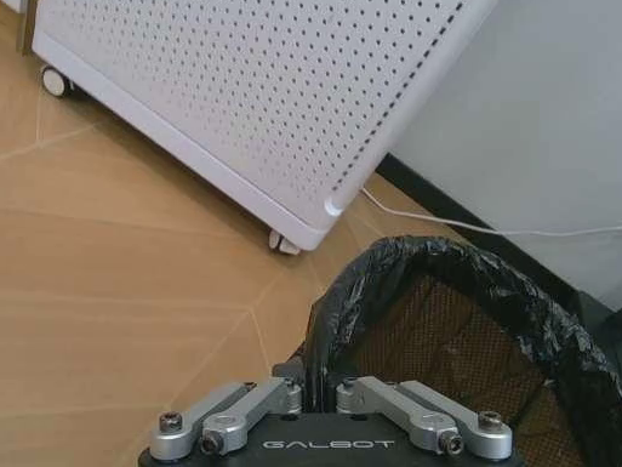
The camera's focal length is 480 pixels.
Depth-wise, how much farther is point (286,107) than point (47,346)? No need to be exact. 0.15 m
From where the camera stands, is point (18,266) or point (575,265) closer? Point (18,266)
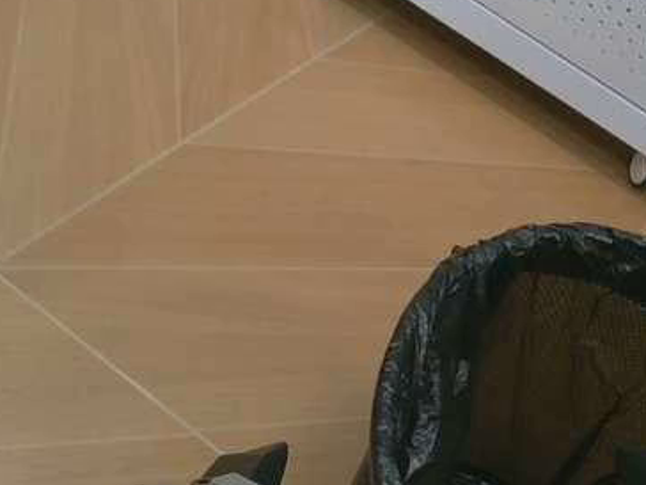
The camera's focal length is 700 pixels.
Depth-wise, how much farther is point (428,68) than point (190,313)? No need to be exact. 0.26 m
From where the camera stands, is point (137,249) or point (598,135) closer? Point (137,249)
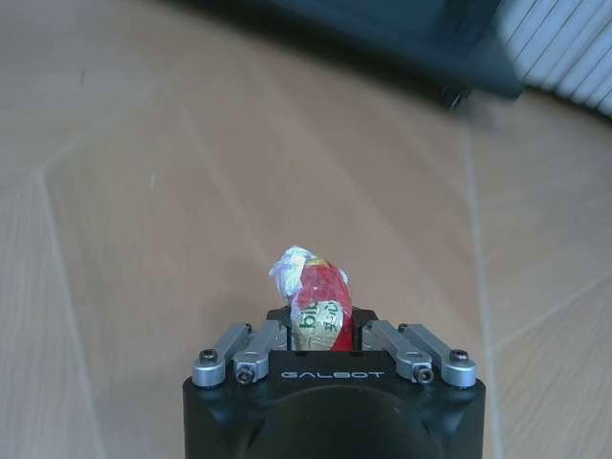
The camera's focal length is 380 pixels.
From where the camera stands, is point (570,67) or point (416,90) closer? Point (416,90)
